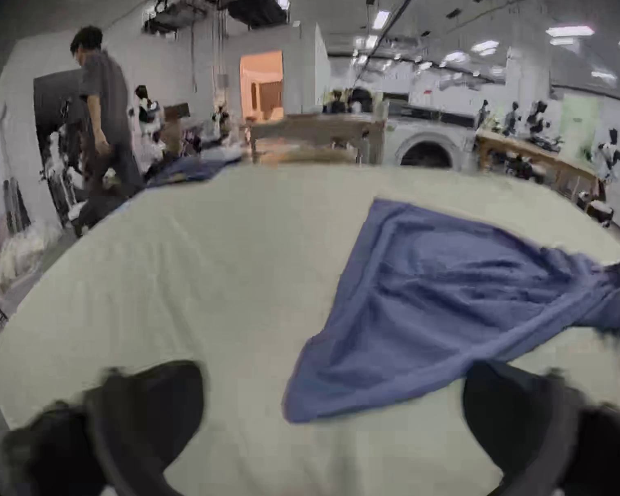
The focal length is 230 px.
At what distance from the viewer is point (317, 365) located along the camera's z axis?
22.7 centimetres

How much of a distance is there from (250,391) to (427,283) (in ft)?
0.897

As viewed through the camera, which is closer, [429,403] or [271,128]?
[429,403]

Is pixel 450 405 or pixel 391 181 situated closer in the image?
pixel 450 405

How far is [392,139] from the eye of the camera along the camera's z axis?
1.176 meters

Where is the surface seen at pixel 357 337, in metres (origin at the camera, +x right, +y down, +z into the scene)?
(0.054, 0.104, 0.254)

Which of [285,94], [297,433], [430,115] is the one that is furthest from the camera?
[285,94]

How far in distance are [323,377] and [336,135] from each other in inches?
55.49

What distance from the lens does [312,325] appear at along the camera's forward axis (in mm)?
282

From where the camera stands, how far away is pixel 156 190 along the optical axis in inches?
30.26

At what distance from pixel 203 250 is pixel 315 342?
0.296 meters

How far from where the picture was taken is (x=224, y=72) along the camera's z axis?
457.9 cm

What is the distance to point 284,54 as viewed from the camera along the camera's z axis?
446.7 centimetres

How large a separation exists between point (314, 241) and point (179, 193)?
56.8cm

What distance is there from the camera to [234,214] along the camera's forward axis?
548mm

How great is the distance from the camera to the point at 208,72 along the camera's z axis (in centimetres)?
417.4

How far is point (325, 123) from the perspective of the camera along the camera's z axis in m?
1.244

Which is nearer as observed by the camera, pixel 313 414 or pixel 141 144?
pixel 313 414

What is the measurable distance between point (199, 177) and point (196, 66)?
225.67 inches

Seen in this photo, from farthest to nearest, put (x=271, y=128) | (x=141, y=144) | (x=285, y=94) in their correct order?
1. (x=285, y=94)
2. (x=141, y=144)
3. (x=271, y=128)

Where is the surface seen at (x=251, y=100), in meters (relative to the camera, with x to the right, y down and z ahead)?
(-1.624, -3.908, 5.285)

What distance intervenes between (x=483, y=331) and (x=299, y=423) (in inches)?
9.86

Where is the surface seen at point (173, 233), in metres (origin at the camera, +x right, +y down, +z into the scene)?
(-0.320, -0.034, 0.487)
